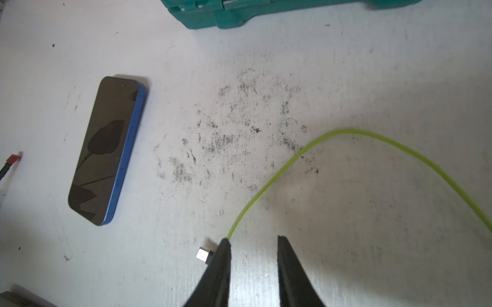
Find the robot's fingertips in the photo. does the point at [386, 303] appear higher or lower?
lower
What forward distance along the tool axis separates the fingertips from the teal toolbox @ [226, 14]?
12.1 cm
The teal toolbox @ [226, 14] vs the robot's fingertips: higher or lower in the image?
higher
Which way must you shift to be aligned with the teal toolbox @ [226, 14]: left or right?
left
